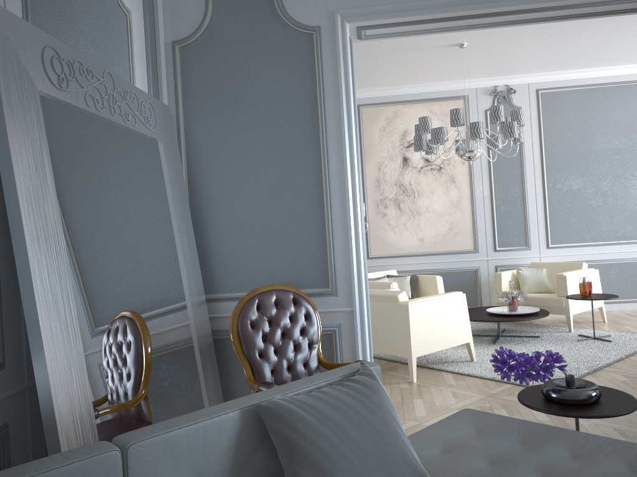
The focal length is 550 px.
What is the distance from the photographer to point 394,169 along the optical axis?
6510 millimetres

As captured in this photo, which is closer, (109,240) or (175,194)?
(109,240)

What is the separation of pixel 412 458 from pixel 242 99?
7.02 feet

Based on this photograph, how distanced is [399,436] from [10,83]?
145 centimetres

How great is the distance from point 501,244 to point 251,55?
4.35 m

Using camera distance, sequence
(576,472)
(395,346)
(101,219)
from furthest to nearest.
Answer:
(395,346) > (101,219) > (576,472)

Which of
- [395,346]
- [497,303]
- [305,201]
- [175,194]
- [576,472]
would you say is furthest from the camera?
[497,303]

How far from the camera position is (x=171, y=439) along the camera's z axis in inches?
45.8

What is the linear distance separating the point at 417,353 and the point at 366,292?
1110mm

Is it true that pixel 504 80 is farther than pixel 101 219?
Yes

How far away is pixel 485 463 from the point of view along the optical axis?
164 cm

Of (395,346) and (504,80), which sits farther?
(504,80)

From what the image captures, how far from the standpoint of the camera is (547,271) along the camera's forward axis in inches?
229

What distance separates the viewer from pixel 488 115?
20.9ft

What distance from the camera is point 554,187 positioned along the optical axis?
6317 mm

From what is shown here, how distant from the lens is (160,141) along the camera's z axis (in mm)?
2711

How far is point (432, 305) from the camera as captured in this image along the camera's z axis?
404 centimetres

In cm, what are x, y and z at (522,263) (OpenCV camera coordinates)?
(235, 40, 635)

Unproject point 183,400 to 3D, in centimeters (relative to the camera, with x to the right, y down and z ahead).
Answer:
(-59, 76, 243)

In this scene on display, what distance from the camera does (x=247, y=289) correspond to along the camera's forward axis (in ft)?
9.78

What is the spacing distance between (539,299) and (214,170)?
3.73 metres

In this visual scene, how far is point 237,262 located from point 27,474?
2.03 metres

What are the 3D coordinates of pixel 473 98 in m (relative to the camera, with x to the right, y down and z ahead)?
(1.81, -1.52, 6.42)
